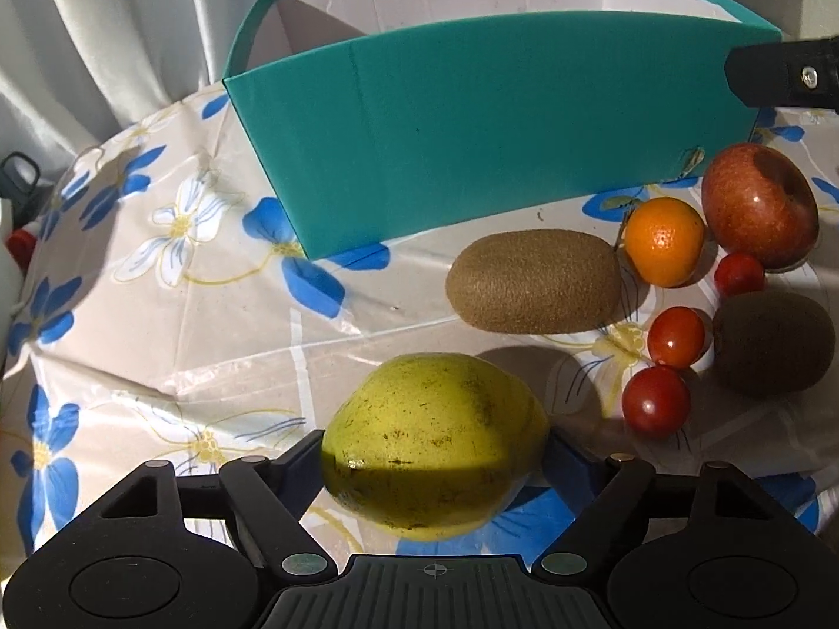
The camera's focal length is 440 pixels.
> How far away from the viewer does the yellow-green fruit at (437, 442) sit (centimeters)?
About 11 cm.
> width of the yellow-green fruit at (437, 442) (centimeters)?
About 5 cm.
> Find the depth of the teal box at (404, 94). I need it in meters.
About 0.16 m.
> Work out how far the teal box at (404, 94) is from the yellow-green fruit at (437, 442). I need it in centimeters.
About 13 cm.
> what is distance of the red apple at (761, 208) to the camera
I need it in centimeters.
About 16 cm.
